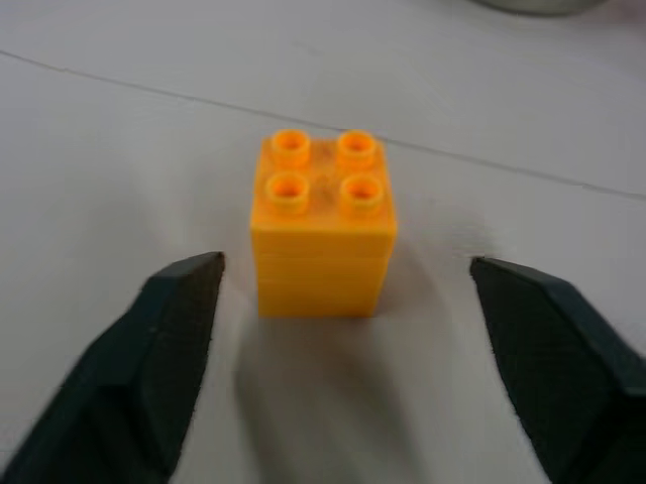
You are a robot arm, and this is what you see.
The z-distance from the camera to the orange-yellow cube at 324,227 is 90 millimeters.
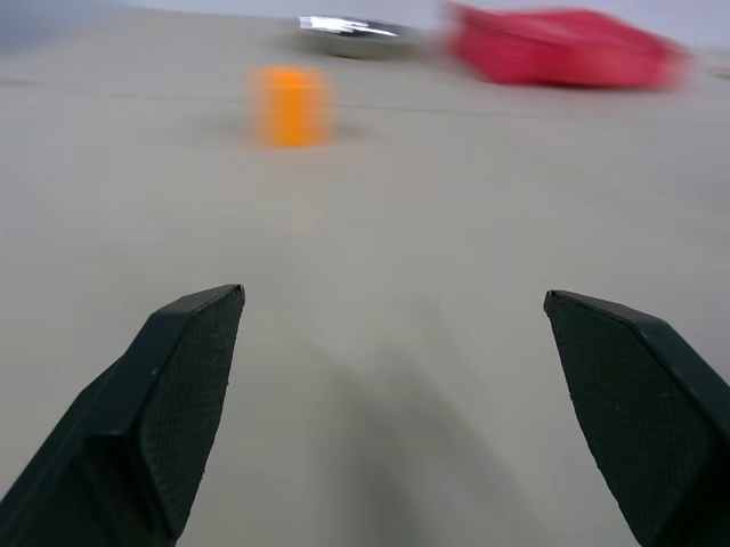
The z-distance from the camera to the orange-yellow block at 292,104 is 260 millimeters.
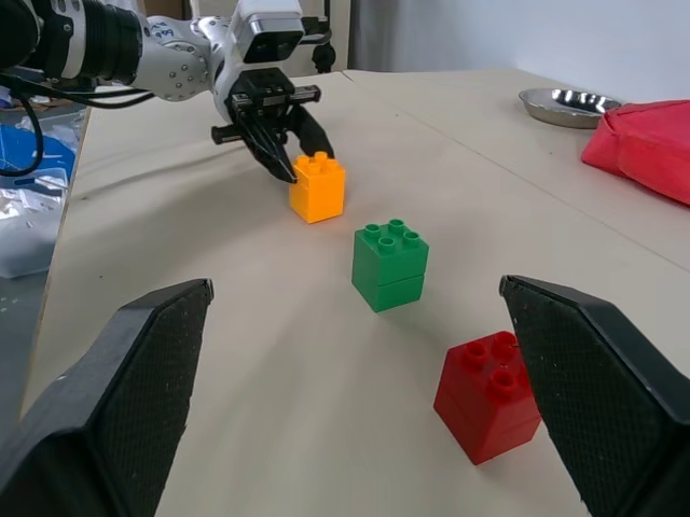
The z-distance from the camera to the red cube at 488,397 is 158 millimeters.
